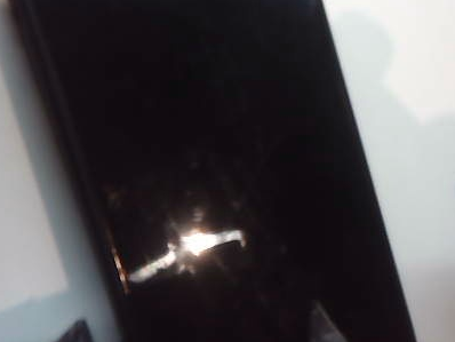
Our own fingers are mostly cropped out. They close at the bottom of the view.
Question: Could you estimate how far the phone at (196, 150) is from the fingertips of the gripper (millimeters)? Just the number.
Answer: 40

